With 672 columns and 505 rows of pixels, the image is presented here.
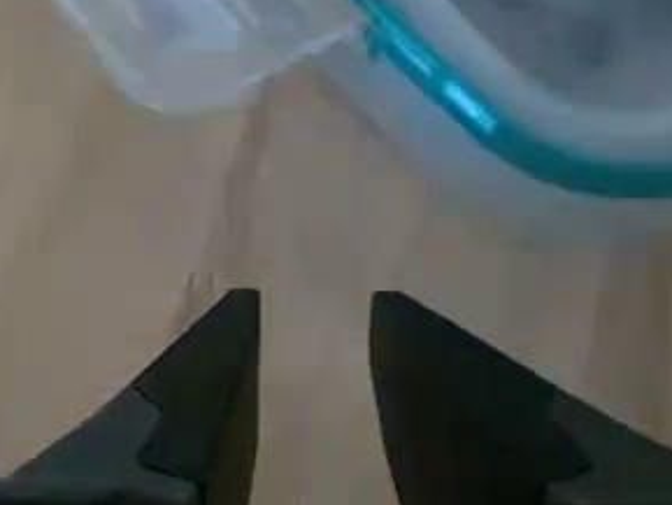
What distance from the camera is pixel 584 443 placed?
0.223 ft

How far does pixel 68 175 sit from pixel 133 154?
0.017 metres

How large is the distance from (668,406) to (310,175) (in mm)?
90

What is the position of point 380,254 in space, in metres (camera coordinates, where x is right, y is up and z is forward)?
(0.009, 0.000, 0.173)

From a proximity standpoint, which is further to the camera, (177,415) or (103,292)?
(103,292)

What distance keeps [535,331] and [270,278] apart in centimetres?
5.8

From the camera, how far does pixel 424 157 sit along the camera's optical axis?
18.0 cm

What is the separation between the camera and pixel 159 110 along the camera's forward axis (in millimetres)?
180

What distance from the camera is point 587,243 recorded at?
176 mm

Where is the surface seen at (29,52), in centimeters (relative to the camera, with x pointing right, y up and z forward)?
(-8.0, 5.2, 18.4)

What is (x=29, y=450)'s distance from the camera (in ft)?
0.517

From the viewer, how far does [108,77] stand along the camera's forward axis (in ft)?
0.599

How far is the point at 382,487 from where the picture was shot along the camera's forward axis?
16.0 cm

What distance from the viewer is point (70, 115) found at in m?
0.179

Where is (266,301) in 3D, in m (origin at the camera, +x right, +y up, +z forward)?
(-0.016, -0.011, 0.169)

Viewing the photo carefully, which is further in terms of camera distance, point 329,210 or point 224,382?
point 329,210

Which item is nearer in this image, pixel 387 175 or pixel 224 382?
pixel 224 382

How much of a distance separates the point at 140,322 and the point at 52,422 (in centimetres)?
2.8

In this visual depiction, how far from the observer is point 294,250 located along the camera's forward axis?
173 millimetres

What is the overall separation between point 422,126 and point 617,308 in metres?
0.059
